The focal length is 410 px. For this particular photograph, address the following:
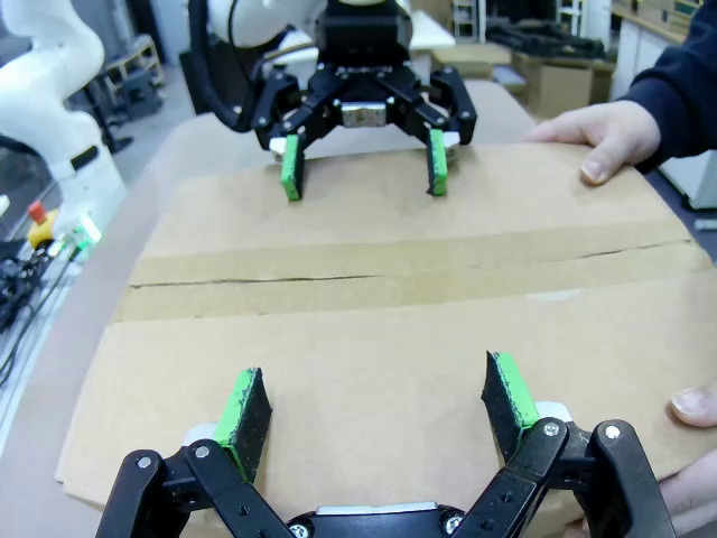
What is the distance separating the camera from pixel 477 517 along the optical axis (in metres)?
0.069

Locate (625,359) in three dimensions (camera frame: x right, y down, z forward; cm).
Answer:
(10.9, 3.3, 14.0)

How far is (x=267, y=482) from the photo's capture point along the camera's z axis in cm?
12.4

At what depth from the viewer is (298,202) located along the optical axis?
9.49 inches

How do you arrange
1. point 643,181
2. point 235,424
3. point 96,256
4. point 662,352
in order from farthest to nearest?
point 96,256 > point 643,181 > point 662,352 > point 235,424

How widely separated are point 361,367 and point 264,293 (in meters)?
0.063

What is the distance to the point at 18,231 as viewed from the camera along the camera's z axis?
7.426 ft

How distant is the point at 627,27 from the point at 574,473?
2.714m

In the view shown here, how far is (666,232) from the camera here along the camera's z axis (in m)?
0.190

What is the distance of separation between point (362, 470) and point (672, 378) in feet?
0.424

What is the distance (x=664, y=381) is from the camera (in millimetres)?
128

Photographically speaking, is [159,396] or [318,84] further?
[318,84]

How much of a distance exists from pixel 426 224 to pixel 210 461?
16.4 cm

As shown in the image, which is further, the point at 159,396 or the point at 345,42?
the point at 345,42

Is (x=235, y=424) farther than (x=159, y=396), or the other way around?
(x=159, y=396)

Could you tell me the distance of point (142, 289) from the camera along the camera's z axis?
0.652 feet

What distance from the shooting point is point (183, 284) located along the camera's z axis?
0.653 ft

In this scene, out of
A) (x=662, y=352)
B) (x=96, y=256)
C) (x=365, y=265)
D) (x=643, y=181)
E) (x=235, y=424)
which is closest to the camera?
(x=235, y=424)

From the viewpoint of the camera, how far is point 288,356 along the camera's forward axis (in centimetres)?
16.2

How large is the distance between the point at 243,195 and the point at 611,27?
4383mm

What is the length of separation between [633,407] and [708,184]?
229.3 centimetres

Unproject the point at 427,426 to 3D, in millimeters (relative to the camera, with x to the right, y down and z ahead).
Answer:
(24, 52, 134)

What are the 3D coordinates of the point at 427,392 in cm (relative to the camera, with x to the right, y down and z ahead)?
(2.5, 4.2, 14.4)
